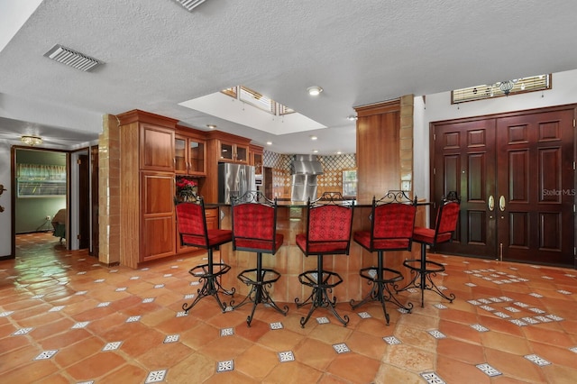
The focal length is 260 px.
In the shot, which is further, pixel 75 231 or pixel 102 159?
pixel 75 231

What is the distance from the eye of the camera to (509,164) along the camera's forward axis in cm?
416

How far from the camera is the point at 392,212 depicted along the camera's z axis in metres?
2.25

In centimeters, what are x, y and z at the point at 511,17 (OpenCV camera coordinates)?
(154, -121, 180)

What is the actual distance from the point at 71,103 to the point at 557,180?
276 inches

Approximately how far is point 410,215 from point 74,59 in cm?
330

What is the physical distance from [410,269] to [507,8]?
246cm

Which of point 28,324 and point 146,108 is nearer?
point 28,324

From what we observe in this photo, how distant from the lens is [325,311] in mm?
2512

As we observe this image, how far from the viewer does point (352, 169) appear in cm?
821

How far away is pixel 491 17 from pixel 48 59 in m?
3.60

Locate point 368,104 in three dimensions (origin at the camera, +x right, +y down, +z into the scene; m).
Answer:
(1.10, -1.21, 3.59)

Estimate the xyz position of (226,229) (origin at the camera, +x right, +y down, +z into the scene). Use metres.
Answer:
(-0.72, 0.44, 3.04)

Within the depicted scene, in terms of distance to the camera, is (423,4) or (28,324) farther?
(28,324)

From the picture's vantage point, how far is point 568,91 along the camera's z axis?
12.4 ft

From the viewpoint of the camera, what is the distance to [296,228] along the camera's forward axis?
272 centimetres

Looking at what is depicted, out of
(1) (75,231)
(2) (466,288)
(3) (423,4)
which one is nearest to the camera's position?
(3) (423,4)

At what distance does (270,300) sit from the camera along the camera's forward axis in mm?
2555

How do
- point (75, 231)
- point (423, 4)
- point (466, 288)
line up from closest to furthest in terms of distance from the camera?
point (423, 4) < point (466, 288) < point (75, 231)

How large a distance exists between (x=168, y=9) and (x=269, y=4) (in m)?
0.67

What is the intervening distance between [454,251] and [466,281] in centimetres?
142

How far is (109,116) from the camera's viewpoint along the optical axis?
4.04 metres

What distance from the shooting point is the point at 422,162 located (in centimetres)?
371
